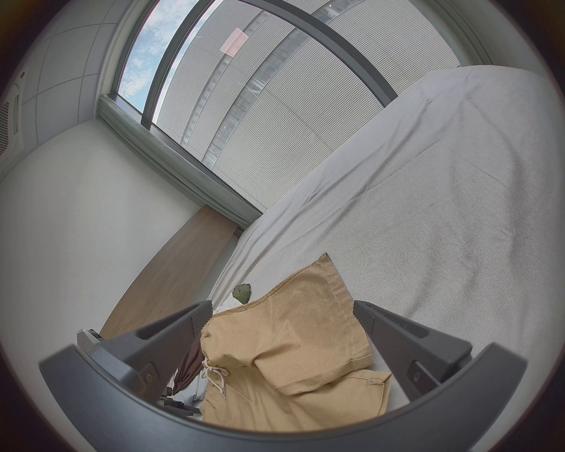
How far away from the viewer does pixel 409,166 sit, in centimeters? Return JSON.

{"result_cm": 26.3}

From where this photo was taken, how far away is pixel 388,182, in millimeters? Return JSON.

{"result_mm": 297}

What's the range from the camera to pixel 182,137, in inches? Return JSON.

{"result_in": 45.5}

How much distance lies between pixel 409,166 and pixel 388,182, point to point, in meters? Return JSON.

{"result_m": 0.062}

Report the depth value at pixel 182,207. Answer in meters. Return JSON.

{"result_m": 1.286}

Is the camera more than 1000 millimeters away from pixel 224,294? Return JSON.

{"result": false}

